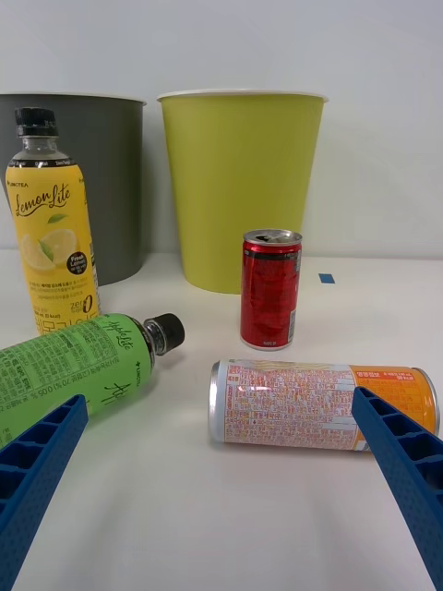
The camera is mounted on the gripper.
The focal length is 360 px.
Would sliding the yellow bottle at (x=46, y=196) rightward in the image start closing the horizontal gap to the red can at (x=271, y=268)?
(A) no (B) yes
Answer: (B) yes
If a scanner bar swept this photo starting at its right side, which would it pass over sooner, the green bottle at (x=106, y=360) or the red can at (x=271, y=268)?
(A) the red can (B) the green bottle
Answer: (A) the red can
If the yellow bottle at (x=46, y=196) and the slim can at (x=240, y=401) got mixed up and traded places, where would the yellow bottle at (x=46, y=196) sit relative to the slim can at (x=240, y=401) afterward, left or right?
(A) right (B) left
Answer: (A) right
